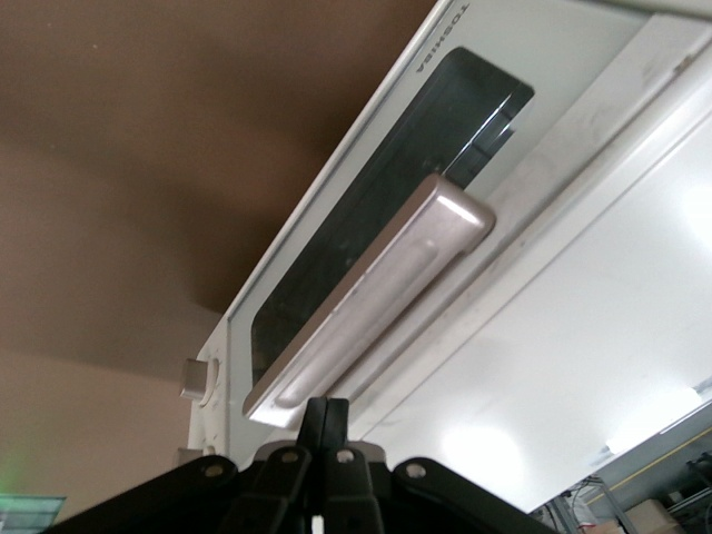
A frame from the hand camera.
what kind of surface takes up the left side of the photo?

it's a plain brown surface with some darker shadow on it.

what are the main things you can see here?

a toshiba appliance with a dark window and long handle, a knob, a shiny white surface, black gripper

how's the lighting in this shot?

uneven, with bright glare on the white surface

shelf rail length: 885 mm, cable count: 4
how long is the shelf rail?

885 mm

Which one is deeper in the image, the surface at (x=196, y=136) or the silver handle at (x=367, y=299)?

The surface at (x=196, y=136)

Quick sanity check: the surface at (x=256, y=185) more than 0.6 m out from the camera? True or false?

False

